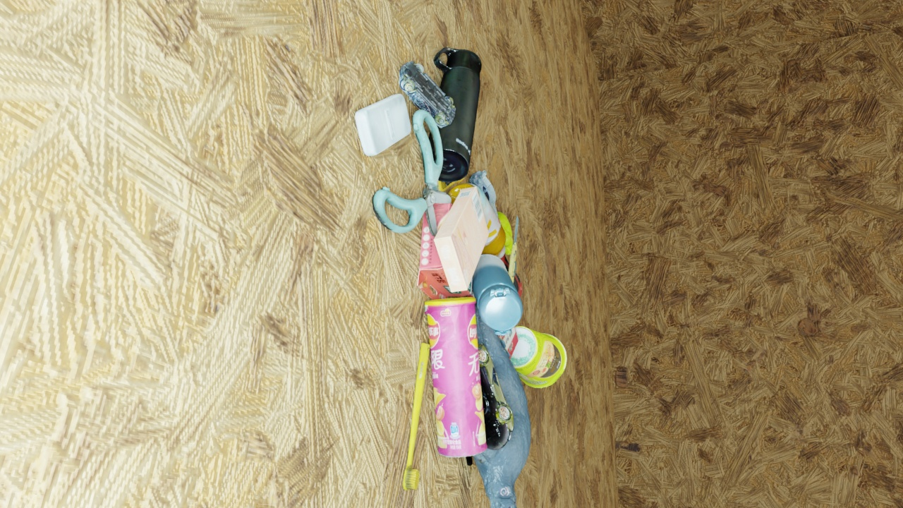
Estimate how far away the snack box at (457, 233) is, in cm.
91.1
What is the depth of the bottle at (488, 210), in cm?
107.1
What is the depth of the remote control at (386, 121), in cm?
80.9
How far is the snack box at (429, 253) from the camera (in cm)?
94.7
